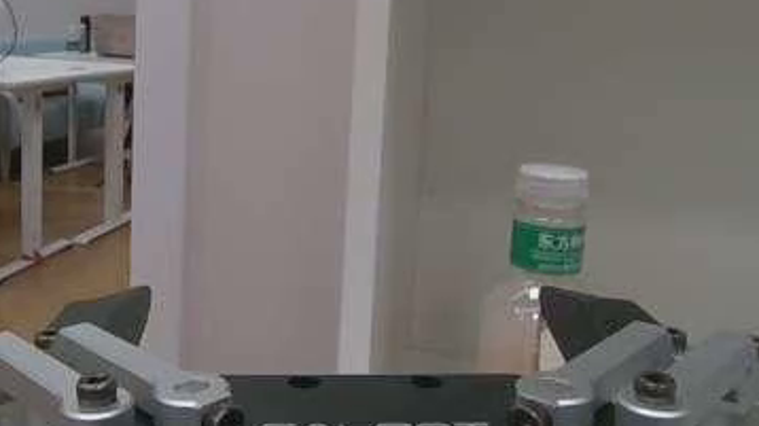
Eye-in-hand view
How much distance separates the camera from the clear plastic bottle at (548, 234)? 462 millimeters
